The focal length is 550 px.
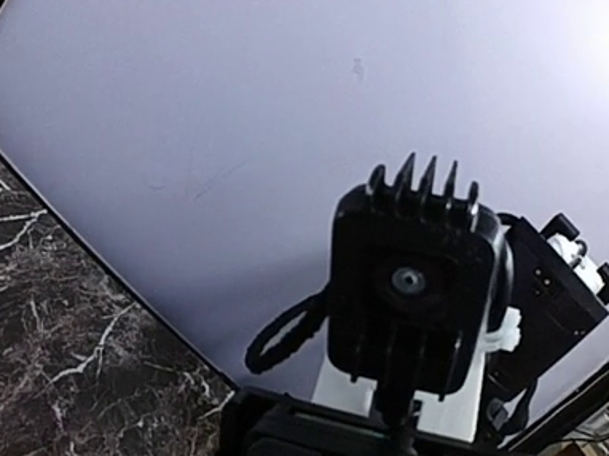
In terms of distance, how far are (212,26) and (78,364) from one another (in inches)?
16.95

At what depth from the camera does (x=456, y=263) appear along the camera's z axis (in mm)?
110

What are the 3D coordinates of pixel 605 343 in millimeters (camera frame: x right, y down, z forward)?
(389, 146, 624)

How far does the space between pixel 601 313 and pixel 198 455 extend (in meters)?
0.471

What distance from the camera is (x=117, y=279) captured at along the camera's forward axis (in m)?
0.693

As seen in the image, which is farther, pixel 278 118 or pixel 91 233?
pixel 91 233

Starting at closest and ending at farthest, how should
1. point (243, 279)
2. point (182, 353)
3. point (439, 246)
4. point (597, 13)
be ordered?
point (439, 246), point (597, 13), point (182, 353), point (243, 279)

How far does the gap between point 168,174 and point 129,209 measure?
79 millimetres

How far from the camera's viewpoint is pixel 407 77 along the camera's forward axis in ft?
2.031

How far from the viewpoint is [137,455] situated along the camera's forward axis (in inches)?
19.22

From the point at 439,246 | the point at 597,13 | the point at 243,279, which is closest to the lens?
the point at 439,246

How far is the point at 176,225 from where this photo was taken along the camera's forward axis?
2.370 ft

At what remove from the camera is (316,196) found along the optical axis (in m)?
0.672

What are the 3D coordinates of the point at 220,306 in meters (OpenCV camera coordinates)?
(-0.114, 0.106, 0.733)

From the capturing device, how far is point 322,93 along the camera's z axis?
2.116 ft

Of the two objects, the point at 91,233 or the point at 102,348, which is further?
the point at 91,233

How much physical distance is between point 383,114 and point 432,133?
0.062 metres

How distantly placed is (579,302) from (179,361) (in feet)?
1.775

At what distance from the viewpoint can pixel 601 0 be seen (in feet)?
1.782

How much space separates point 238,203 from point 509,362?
52.8 cm

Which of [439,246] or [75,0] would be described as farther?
[75,0]

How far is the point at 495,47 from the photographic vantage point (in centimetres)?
58.7

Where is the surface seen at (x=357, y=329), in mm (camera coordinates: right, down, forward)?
(13, 24, 127)
